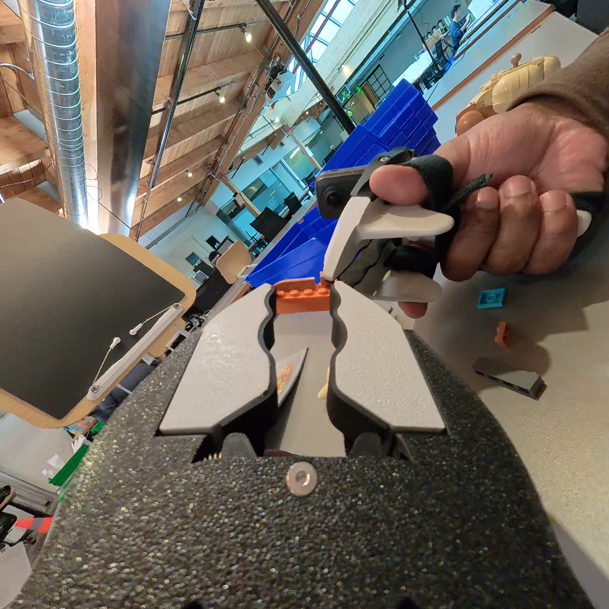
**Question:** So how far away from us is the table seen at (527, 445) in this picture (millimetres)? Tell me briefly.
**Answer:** About 123 mm from the camera.

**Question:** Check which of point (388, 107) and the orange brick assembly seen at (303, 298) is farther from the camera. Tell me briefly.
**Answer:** Point (388, 107), by depth.

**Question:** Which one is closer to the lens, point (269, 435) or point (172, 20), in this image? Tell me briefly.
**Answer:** Point (269, 435), by the look of it.

